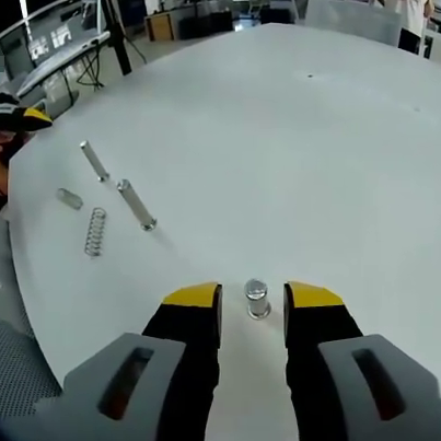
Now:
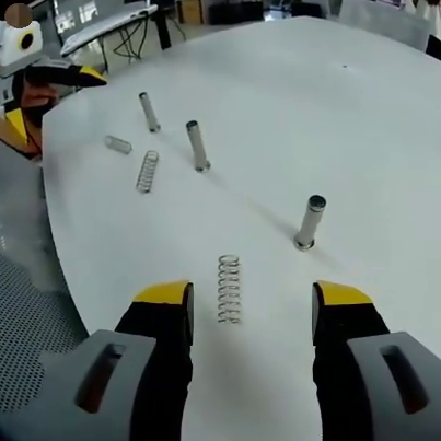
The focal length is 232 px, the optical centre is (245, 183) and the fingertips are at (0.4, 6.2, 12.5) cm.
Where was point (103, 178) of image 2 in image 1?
[58, 239]
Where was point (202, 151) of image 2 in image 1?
[144, 210]
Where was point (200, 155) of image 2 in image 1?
[143, 214]
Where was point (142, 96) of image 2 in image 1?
[85, 147]
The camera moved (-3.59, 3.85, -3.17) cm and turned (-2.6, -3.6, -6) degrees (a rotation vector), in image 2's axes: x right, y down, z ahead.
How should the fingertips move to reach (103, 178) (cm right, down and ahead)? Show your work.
Same point in image 1: (58, 239)
Lens distortion: too large to triangulate
Estimated depth ≈ 24.7 cm
Right of the camera ≈ -17.4 cm
Down from the camera ≈ -0.5 cm
Offset = (right, down, depth) − fingertips = (-17.4, -0.5, 24.7) − (0.4, 6.2, 12.5) = (-17.8, -6.7, 12.2) cm
Would closing now pinch that exact spot? no
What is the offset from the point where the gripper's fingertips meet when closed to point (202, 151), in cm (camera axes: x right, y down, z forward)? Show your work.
Same point in image 1: (144, 210)
Lens distortion: too large to triangulate
Estimated depth ≈ 22.6 cm
Right of the camera = (x − centre x) × depth ÷ focal length = (202 − 245) × 22.6 ÷ 232 = -4.2 cm
Down from the camera = (y − centre y) × depth ÷ focal length = (151 − 183) × 22.6 ÷ 232 = -3.1 cm
Offset = (right, down, depth) − fingertips = (-4.2, -3.1, 22.6) − (0.4, 6.2, 12.5) = (-4.6, -9.3, 10.1) cm
Would closing now pinch that exact spot? no
